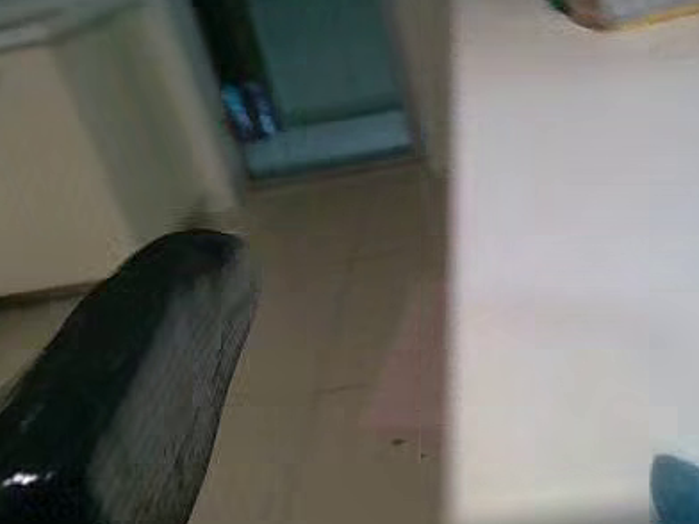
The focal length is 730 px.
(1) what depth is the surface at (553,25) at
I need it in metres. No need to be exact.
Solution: It's roughly 0.55 metres from the lens.
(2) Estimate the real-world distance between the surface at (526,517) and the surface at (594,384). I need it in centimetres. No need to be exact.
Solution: About 5 centimetres.
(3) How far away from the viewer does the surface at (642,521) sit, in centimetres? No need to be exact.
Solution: 16 centimetres or so.
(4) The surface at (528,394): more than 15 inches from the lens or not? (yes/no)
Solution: no
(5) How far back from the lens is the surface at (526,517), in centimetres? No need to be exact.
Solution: Its depth is about 16 centimetres.
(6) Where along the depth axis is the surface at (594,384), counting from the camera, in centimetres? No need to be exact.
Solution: Estimated at 19 centimetres.
